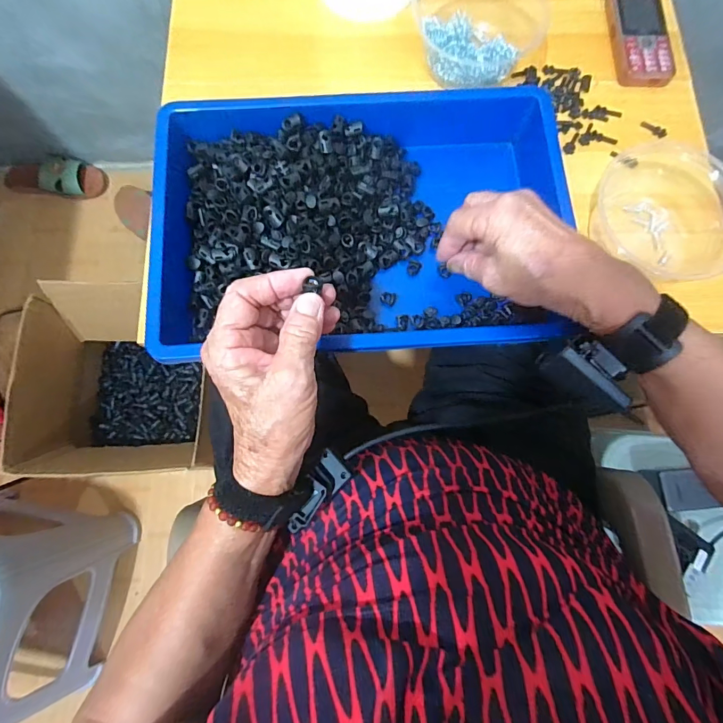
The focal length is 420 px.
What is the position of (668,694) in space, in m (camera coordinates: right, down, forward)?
(0.152, 0.165, 0.207)

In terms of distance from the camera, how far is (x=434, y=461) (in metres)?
0.360

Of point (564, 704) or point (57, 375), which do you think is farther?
point (57, 375)

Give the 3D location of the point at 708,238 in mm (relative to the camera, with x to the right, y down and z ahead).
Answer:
(346, -122, 416)

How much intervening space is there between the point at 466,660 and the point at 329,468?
15.8 centimetres

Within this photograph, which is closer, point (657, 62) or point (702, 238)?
point (702, 238)

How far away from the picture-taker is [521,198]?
306 mm

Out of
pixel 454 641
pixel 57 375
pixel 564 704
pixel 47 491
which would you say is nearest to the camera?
pixel 564 704

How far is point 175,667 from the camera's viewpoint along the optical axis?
26.2 cm

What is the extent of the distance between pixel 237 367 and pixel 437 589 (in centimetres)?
18.4

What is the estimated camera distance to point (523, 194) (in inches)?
12.22

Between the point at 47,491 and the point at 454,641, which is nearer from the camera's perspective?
the point at 454,641

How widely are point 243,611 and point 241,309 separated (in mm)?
220

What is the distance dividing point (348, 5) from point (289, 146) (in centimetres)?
24.8

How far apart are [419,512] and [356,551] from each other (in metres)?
0.055

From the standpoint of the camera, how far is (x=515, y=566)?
0.260 m

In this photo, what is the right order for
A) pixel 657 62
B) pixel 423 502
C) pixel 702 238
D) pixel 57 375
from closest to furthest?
pixel 423 502 < pixel 702 238 < pixel 657 62 < pixel 57 375

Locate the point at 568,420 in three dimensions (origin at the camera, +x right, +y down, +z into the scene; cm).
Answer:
(21.8, 6.2, 43.9)

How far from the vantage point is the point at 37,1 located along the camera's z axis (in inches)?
25.85

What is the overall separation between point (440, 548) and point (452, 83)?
460mm

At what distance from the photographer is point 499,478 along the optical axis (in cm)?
34.1

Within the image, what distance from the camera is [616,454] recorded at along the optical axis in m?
0.612

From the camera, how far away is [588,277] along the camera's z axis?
0.941 ft
